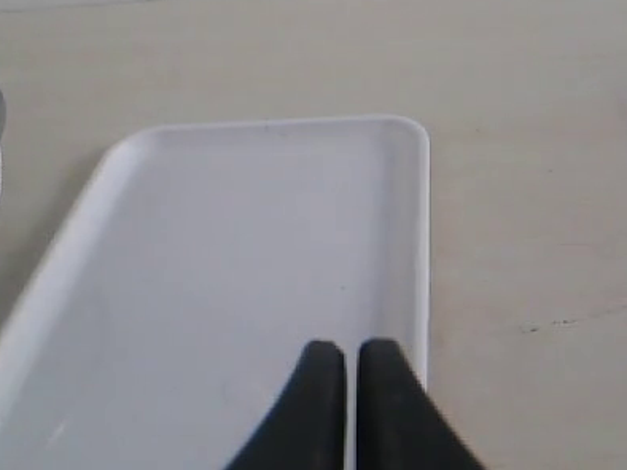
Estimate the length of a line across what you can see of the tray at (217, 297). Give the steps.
Real size ~ 19.1 cm
Edge pixels: (6, 323), (429, 329)
Size in pixels = sqrt((429 - 6)**2 + (329 - 323)**2) = 423 px
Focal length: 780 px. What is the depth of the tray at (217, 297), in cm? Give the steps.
Distance = focal length * real size / size in pixels = 780 * 19.1 / 423 = 35.2 cm
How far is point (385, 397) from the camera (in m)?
0.097
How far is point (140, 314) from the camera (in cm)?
36.3
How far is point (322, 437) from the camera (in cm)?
8.7
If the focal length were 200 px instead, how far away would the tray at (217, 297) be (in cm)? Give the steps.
Distance = focal length * real size / size in pixels = 200 * 19.1 / 423 = 9.0 cm
